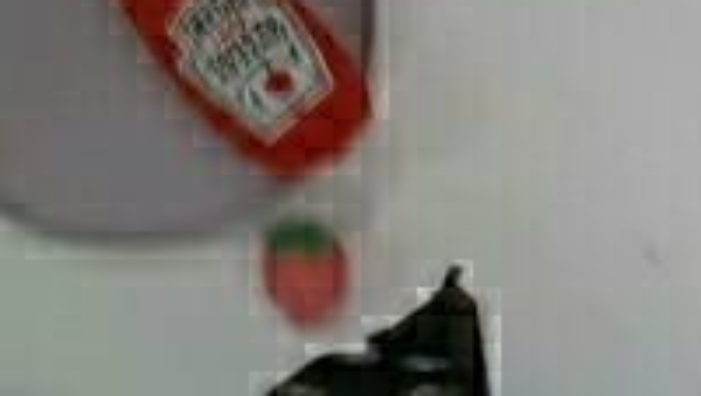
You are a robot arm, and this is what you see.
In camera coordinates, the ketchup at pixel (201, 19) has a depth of 49 cm.
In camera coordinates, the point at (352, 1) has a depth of 55 cm.
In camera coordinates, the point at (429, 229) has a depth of 57 cm.
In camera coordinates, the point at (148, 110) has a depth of 56 cm.
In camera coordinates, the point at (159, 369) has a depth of 57 cm.
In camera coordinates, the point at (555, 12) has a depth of 56 cm.
